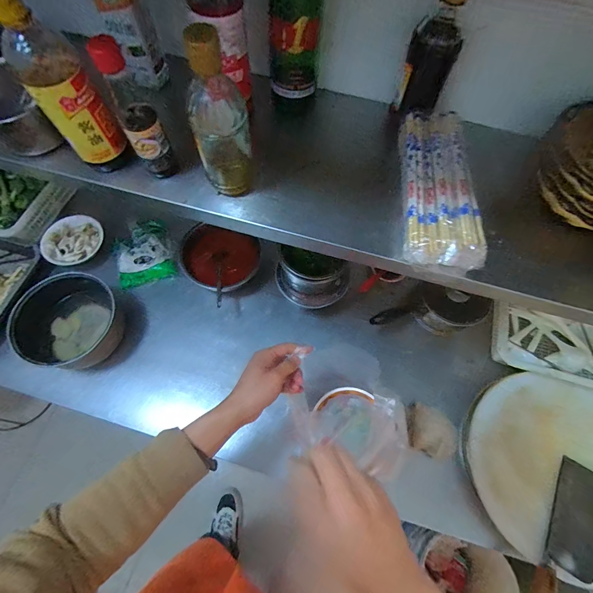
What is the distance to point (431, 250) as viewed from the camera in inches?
15.99

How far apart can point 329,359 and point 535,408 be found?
431 mm

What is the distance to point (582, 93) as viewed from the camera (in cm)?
47.8

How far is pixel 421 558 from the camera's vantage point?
0.977 meters

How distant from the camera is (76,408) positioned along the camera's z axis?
2.355 ft

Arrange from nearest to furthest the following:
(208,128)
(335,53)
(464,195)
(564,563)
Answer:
(208,128), (464,195), (335,53), (564,563)

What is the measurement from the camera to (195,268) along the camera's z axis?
83.2cm

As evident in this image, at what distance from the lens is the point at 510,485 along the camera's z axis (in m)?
0.630

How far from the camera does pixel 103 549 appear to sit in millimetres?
355

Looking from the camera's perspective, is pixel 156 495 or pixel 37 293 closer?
pixel 156 495

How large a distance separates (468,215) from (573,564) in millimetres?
643

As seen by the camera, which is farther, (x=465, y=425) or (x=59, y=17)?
(x=465, y=425)

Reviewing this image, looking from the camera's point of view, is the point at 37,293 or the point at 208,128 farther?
the point at 37,293

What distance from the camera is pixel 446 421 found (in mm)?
695

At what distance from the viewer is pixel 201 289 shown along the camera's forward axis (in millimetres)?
825

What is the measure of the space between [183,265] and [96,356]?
284 millimetres

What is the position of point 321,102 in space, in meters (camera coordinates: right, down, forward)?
(0.043, -0.326, 0.552)

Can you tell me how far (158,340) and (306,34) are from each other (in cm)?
66.1

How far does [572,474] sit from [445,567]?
684 millimetres

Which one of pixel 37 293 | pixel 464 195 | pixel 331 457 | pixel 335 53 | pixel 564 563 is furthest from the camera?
pixel 37 293

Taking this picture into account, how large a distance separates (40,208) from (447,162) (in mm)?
905

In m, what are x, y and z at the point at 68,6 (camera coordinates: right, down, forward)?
(-0.276, -0.352, 0.399)

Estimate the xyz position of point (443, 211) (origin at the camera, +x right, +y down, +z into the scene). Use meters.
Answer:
(0.186, -0.107, 0.418)
